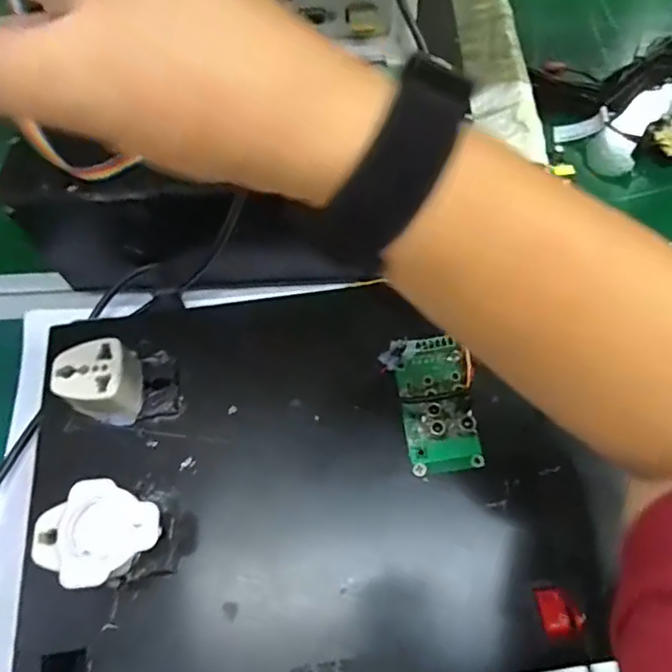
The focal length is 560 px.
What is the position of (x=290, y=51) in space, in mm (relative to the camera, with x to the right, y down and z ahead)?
(-10, -67, 135)

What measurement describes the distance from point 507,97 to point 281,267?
0.23 m

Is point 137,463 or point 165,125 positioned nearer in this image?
point 165,125

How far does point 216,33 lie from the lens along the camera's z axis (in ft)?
0.44

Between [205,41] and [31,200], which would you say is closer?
[205,41]

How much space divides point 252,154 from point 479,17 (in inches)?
17.47

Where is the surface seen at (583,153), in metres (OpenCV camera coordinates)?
(0.221, -0.161, 0.488)

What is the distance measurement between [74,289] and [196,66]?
35.8 cm

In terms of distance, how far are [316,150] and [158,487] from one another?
237 millimetres

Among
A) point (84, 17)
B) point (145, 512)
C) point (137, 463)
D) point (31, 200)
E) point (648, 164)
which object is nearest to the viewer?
point (84, 17)

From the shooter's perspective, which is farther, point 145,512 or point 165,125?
point 145,512

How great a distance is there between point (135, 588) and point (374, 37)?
0.35 meters

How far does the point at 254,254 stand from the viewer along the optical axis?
1.374ft

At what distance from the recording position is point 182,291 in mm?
394

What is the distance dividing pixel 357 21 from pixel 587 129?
0.803ft

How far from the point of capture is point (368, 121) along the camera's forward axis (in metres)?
0.14

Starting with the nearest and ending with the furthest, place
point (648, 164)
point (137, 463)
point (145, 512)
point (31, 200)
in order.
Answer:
point (145, 512), point (137, 463), point (31, 200), point (648, 164)

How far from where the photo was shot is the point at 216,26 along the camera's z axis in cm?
13.4

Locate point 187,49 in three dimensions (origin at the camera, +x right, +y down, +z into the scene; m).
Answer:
(-0.034, -0.067, 0.133)

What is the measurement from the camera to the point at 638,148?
469 millimetres

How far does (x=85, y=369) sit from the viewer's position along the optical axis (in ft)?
1.02

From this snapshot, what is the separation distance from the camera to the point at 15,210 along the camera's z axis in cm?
36.3

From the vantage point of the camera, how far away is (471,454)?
0.30 m
